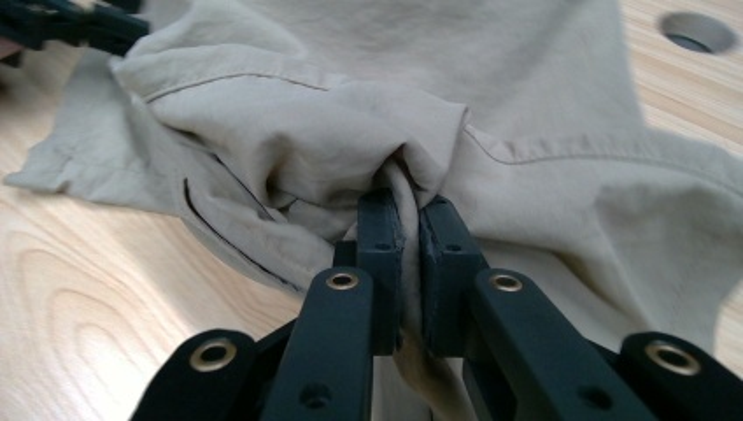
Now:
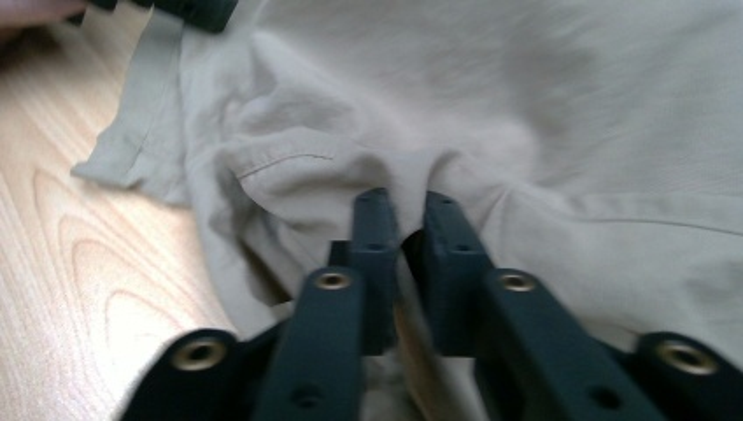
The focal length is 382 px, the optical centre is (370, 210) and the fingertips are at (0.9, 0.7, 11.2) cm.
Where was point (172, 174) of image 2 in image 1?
[96, 175]
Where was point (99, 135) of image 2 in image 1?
[31, 149]
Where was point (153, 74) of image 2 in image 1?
[84, 95]
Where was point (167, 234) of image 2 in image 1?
[106, 235]
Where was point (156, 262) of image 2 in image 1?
[98, 261]
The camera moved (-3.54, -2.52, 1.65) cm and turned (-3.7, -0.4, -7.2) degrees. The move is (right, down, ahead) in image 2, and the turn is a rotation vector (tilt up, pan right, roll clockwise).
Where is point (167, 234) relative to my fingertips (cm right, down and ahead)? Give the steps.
Match in image 1: (106, 235)
Lens distortion: small
Corrected for the turn = (106, 235) rotated by (3.7, 0.4, 7.2) degrees = (110, 177)
Parallax in x = 110 - 167 = -57 px
Pixels from centre = 110 - 370 = -260 px
Depth = (focal length × move right - pixels from centre × move ahead) / parallax = (382 × (-3.54) - (-260) × 1.65) / (-57) = (-1352.28 - (-429)) / (-57) = -923.28 / (-57) = 16.2 cm
Right of the camera = (x - centre x) × depth / focal length = (167 - 370) × 16.2 / 382 = -8.6 cm
Down from the camera = (y - centre y) × depth / focal length = (234 - 210) × 16.2 / 382 = 1.0 cm
From the fingertips = (right, down, depth) - fingertips = (-8.6, 1.0, 16.2) - (0.9, 0.7, 11.2) = (-9.5, 0.3, 5.0) cm
Would closing now pinch that exact spot? no
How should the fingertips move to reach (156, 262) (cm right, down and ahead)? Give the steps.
Match in image 1: (98, 261)
Lens distortion: small
Corrected for the turn = (98, 261) rotated by (3.7, 0.4, 7.2) degrees = (100, 202)
Parallax in y = 202 - 262 = -60 px
Pixels from centre = 202 - 210 = -8 px
Depth = (focal length × move down - pixels from centre × move ahead) / parallax = (382 × (-2.52) - (-8) × 1.65) / (-60) = (-962.64 - (-13.2)) / (-60) = -949.44 / (-60) = 15.8 cm
Right of the camera = (x - centre x) × depth / focal length = (156 - 370) × 15.8 / 382 = -8.9 cm
Down from the camera = (y - centre y) × depth / focal length = (262 - 210) × 15.8 / 382 = 2.2 cm
From the fingertips = (right, down, depth) - fingertips = (-8.9, 2.2, 15.8) - (0.9, 0.7, 11.2) = (-9.8, 1.5, 4.6) cm
Would closing now pinch that exact spot? no
